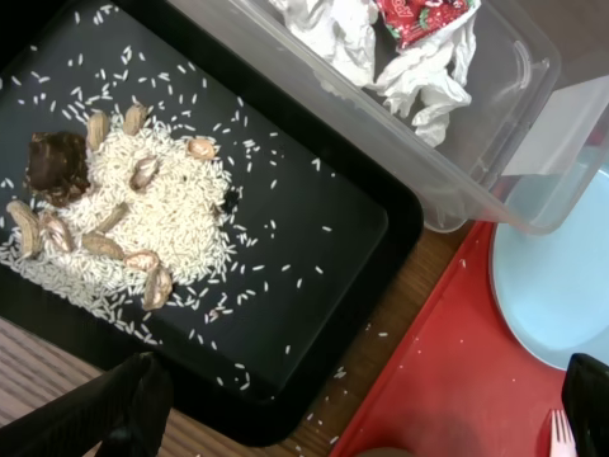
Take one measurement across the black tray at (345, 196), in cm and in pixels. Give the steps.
Physical size ≈ 19.2 cm
Edge pixels: (67, 351), (227, 49)
Size in the image = √((227 - 67)² + (351 - 49)²) = 342 px
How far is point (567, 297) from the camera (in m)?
0.350
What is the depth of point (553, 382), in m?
0.350
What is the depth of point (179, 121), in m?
0.265
